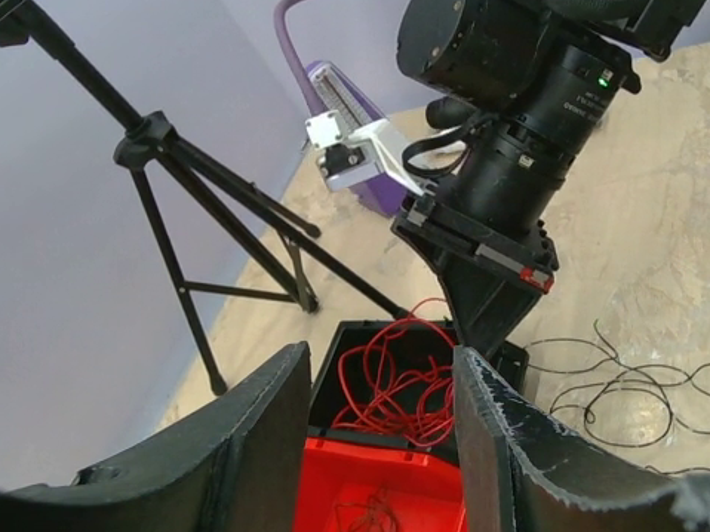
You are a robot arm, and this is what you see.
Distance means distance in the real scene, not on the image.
distance from the spot at (226, 386) to the spot at (215, 391) is roughly 0.014 m
Relative to the camera, the spot at (473, 123) sits at a depth of 0.314 m.
The distance between the camera and the spot at (206, 171) comes out to 0.544 m.
The Euclidean distance from the spot at (571, 144) to the spot at (9, 388) measures 0.638 m.
The range from the camera to the spot at (226, 386) is 0.722 m.
